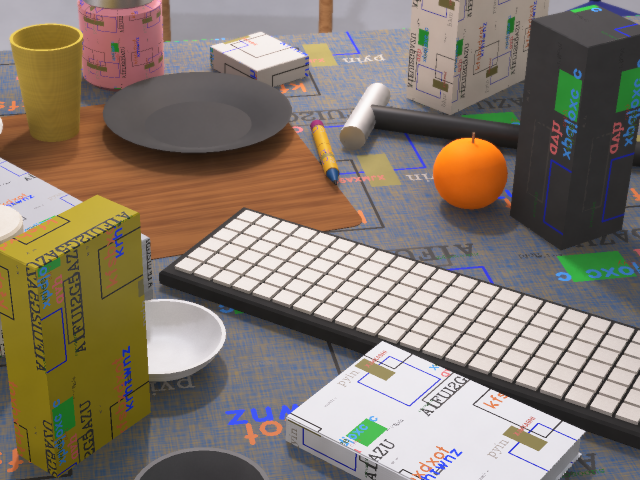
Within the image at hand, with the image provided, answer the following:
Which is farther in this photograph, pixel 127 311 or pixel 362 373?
pixel 362 373

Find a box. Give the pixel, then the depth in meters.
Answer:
(260, 59), 1.442 meters

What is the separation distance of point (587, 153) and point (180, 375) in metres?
0.405

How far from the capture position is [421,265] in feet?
3.600

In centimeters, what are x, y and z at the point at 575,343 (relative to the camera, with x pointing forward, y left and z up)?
(100.5, -19.6, -7.9)

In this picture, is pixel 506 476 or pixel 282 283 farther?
pixel 282 283

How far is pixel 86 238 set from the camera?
32.77 inches

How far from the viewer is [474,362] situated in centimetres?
98.1

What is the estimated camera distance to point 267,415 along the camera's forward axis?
94.9 centimetres

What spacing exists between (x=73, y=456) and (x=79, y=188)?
39.9 cm

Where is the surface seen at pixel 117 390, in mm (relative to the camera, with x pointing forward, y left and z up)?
(907, 140, -104)

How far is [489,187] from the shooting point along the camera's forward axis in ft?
3.884

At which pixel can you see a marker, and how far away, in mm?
[325,151], 1281 mm

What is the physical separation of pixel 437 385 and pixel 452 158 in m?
0.299

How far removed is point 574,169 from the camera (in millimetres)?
1117

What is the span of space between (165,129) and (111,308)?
0.491m

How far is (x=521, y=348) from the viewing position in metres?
0.997

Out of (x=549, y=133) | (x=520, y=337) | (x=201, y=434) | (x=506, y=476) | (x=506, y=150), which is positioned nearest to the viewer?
(x=506, y=476)

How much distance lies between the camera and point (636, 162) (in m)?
1.286
